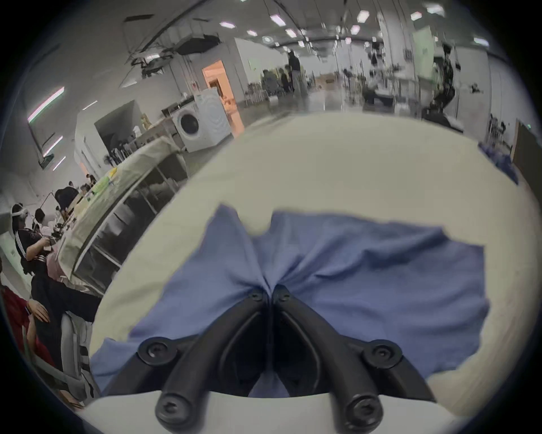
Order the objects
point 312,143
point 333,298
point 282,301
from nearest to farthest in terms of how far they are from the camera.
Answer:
point 282,301
point 333,298
point 312,143

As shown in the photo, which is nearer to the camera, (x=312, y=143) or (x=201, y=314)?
(x=201, y=314)

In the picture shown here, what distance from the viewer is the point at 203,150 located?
2174 mm

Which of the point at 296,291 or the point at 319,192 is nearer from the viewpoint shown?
the point at 296,291

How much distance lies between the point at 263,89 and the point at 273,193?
6.587 m

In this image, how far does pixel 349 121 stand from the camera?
1.582 feet

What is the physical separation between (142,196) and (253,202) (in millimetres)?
1427

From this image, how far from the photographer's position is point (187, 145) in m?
2.161

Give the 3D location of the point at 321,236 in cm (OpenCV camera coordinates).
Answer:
(5.3, 2.0, 16.5)

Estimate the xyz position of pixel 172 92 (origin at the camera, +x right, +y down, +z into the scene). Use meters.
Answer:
(-4.233, -5.387, 4.624)

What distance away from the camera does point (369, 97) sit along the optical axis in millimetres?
2407

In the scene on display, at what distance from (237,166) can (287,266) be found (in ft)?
1.044

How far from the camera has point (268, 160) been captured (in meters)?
0.374

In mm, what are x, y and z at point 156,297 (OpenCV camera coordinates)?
(-168, 117, 179)

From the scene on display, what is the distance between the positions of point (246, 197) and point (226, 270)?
0.520 feet

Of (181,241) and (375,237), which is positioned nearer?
(375,237)

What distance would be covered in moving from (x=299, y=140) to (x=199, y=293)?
44.0 centimetres

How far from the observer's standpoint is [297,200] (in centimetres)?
25.3

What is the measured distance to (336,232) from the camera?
16.3 cm

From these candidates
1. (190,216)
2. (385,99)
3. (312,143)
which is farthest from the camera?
(385,99)

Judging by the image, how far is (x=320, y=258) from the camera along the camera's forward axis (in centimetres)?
14.9

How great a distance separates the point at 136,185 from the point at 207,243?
1.002 metres

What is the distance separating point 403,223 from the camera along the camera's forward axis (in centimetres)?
16.8
